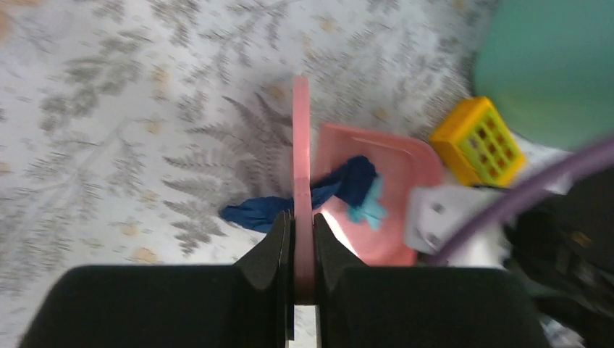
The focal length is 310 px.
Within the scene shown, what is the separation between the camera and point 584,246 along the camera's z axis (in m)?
0.12

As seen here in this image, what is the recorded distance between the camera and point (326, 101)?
0.973 feet

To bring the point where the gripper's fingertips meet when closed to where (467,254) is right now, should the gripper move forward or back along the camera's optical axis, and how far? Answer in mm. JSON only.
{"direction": "forward", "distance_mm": 38}

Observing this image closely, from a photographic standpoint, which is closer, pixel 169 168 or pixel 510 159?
pixel 169 168

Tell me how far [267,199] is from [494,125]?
0.25m

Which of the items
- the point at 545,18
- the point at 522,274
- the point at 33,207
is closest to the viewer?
the point at 522,274

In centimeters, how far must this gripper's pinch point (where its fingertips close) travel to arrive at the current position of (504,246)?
15.0

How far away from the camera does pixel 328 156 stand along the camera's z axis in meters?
0.30

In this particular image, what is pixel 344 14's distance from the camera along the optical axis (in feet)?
0.95

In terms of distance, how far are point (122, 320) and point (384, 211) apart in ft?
1.04

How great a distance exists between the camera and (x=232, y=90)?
269 millimetres

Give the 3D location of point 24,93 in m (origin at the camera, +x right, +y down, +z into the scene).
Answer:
(-0.207, -0.061, 0.225)

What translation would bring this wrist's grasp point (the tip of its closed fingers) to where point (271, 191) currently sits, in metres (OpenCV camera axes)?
(-0.033, -0.005, 0.144)

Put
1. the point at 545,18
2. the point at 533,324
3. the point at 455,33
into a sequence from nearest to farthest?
the point at 533,324
the point at 545,18
the point at 455,33

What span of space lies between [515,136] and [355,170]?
0.22 meters

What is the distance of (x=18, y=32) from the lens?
219 millimetres

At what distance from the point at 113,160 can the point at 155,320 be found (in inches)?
10.31

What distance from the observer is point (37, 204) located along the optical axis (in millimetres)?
237

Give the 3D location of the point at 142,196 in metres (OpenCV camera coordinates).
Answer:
(-0.139, 0.016, 0.259)

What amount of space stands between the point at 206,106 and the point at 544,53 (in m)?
0.29

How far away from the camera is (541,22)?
262 millimetres

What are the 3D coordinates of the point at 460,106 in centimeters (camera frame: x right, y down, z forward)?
(16.6, -7.7, 33.7)

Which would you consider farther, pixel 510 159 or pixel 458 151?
pixel 510 159

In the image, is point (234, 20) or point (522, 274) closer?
point (522, 274)

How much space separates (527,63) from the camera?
272 mm

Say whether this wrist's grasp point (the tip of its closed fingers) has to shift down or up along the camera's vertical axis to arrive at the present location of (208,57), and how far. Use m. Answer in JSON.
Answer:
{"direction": "up", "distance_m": 0.119}
